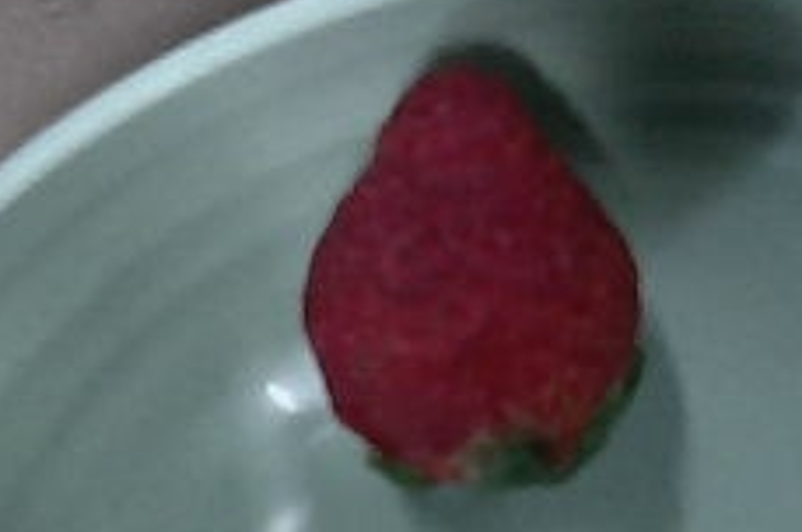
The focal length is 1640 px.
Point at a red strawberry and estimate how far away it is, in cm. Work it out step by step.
Pixel: (471, 295)
Edges: (366, 170), (579, 461)
Size in pixels = √((579 − 366)² + (461 − 170)²) = 361 px
Physical size ≈ 3.2 cm
Distance = focal length × physical size ÷ size in pixels = 1640 × 3.2 ÷ 361 = 14.5 cm
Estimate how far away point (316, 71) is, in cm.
15.0
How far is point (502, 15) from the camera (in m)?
0.148
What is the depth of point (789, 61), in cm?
15.1
